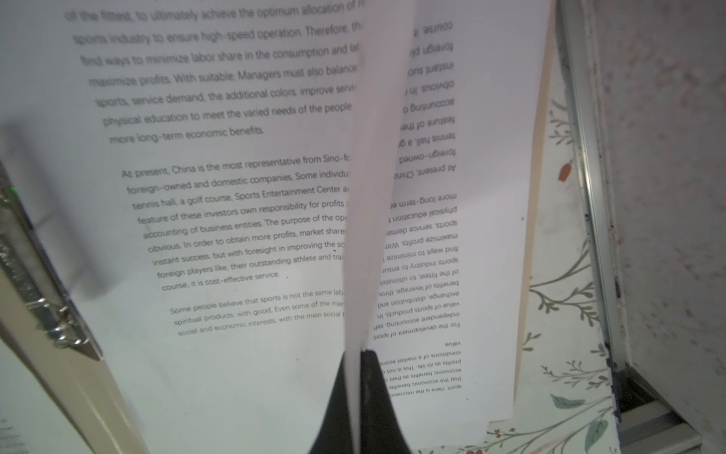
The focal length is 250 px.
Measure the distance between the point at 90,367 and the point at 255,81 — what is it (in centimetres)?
16.5

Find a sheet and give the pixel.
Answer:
(377,157)

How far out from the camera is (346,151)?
0.113 metres

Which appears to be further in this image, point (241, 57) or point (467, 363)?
point (467, 363)

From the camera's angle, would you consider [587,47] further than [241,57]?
Yes

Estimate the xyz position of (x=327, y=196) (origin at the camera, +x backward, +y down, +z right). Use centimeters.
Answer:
(-11.9, -1.1, -1.6)

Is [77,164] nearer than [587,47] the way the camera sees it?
Yes

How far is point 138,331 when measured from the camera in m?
0.132

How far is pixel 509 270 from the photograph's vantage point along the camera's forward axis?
0.456 ft

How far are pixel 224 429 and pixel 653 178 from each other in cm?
29.6

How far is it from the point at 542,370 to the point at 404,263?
123 mm

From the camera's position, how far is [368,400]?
0.068m

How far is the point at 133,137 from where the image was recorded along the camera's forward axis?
10.4 centimetres

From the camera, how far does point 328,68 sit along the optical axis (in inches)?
4.05

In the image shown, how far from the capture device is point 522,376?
0.165 meters

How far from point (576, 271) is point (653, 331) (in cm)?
12.5

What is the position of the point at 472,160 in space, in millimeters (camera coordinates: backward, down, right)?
(-119, -27, 52)

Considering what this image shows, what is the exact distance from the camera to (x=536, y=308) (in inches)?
5.85
